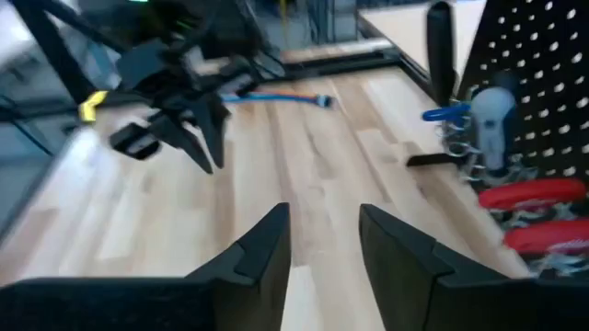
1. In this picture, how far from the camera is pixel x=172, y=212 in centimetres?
42.6 cm
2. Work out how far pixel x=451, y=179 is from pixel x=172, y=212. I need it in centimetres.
40.5 cm
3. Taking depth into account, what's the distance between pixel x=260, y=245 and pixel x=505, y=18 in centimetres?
33.7 cm
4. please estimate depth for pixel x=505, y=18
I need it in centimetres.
28.3 cm
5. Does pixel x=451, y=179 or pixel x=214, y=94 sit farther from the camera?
pixel x=451, y=179
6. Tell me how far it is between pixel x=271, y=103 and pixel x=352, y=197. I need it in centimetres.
30.7 cm
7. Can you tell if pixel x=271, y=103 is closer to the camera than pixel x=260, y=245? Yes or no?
no
